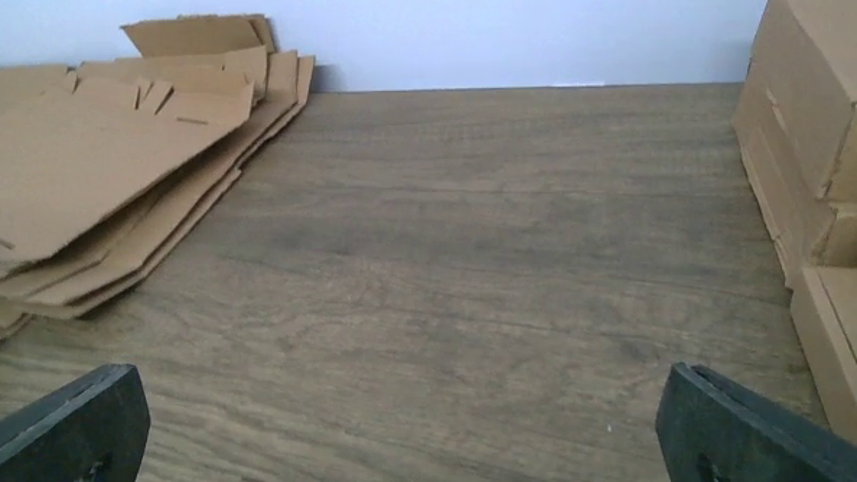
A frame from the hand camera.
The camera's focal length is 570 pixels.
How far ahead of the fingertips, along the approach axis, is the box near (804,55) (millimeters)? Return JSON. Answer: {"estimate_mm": 237}
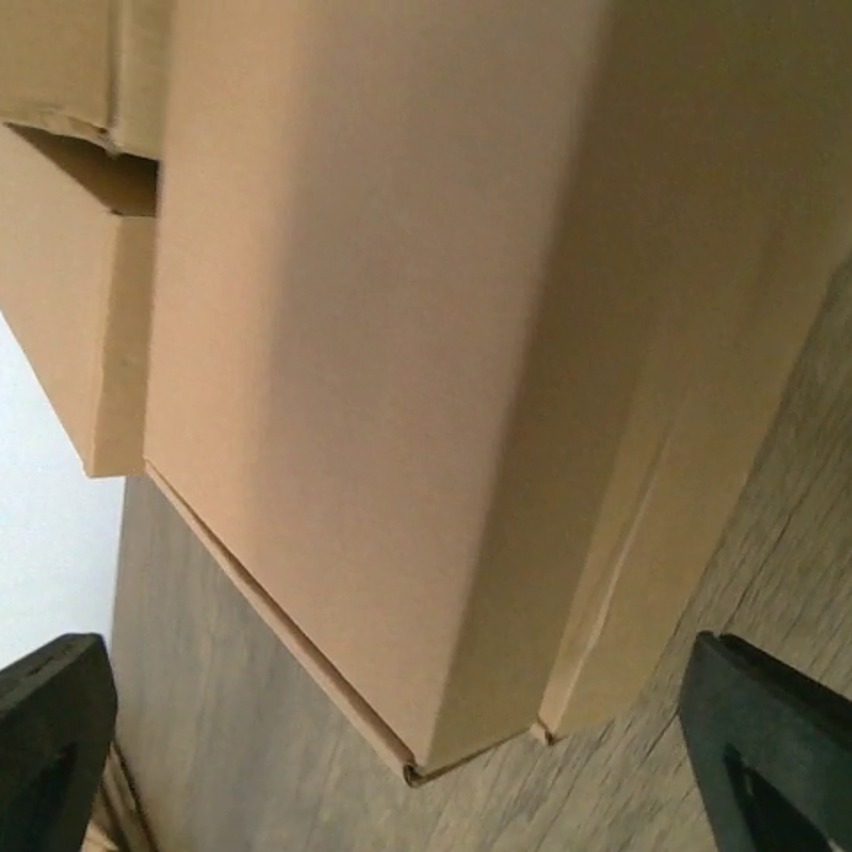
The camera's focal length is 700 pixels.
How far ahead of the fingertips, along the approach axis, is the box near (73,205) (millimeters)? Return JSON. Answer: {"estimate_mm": 164}
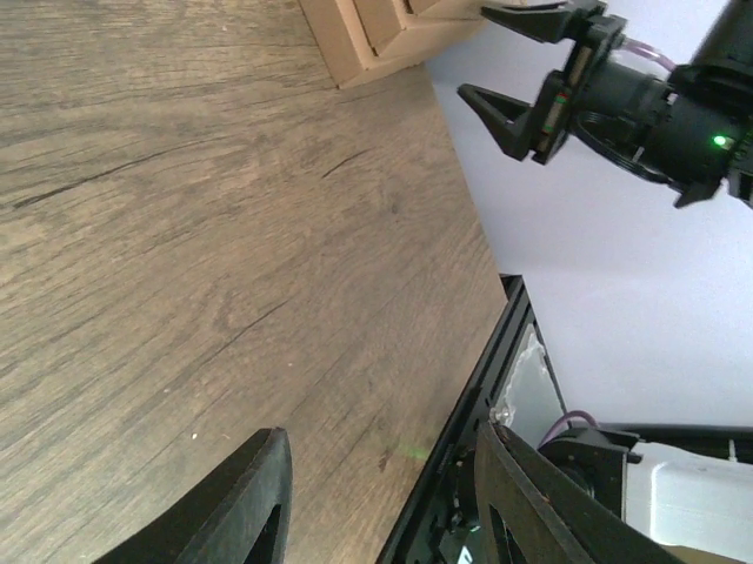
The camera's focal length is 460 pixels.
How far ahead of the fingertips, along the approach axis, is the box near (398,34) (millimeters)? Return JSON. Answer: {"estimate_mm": 309}
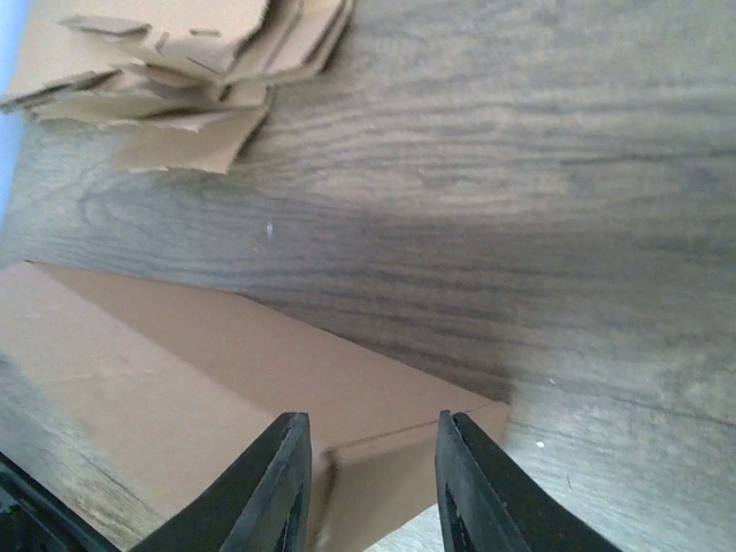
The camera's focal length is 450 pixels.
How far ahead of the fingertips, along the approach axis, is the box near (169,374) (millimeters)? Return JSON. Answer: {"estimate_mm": 43}
